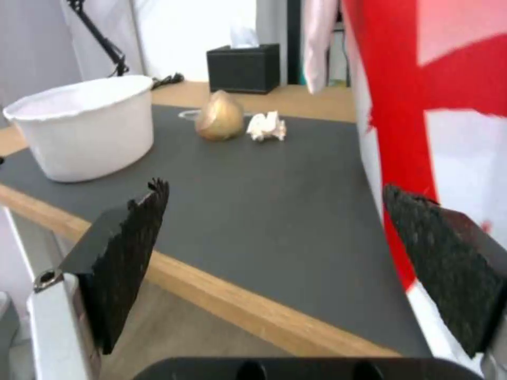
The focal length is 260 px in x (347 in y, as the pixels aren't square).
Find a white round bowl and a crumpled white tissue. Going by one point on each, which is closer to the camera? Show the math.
White round bowl: pixel (82, 126), depth ≈ 37.6 cm
Crumpled white tissue: pixel (268, 126), depth ≈ 47.4 cm
Compare the depths: 37.6 < 47.4
Closer to the camera: white round bowl
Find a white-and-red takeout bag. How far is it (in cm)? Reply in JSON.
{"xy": [438, 115], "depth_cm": 14.5}
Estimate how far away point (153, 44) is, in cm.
107.1
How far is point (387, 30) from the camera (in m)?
0.167
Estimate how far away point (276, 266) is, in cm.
26.1
